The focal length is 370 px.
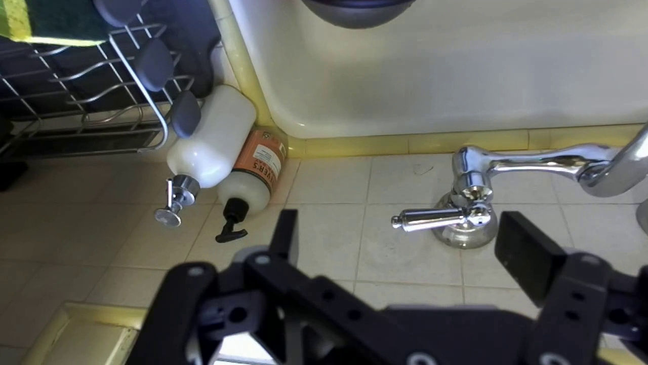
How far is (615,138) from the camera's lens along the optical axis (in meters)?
0.456

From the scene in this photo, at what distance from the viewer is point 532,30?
0.536 m

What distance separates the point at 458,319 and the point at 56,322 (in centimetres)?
50.8

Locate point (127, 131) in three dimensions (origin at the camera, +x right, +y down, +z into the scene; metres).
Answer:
(-0.251, -0.066, 0.468)

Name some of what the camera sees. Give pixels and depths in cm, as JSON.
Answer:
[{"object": "dish rack", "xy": [101, 101], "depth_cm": 48.8}]

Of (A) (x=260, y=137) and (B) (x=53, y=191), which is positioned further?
(B) (x=53, y=191)

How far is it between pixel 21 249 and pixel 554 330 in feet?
2.223

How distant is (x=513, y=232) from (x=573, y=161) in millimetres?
231

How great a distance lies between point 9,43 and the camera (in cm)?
44.5

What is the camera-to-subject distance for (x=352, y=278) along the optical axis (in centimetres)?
40.2

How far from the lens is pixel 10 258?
53.0cm

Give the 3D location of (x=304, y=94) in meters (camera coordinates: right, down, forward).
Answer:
(-0.034, -0.137, 0.567)

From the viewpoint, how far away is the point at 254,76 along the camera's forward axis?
49.2cm

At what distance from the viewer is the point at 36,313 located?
0.452m

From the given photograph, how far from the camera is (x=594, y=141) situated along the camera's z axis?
1.519 ft

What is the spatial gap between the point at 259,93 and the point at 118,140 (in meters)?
0.187

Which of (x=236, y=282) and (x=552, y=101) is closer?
(x=236, y=282)

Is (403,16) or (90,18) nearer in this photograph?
(90,18)
